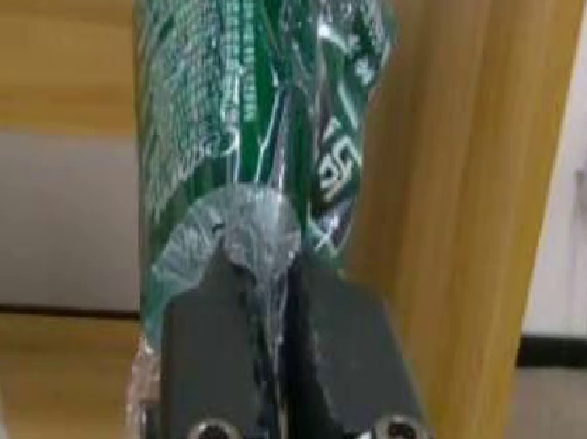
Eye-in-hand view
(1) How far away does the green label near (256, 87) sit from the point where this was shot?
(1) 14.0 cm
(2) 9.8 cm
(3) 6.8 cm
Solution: 1
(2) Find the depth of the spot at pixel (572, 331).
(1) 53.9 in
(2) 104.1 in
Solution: 1
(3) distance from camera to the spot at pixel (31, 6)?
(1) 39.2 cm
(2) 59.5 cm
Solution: 2
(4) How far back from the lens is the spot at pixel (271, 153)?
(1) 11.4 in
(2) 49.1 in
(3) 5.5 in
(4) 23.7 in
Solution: 3
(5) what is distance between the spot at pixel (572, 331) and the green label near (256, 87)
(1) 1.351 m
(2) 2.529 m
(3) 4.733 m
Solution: 1
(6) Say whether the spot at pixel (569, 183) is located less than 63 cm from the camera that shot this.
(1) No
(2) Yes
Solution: 1
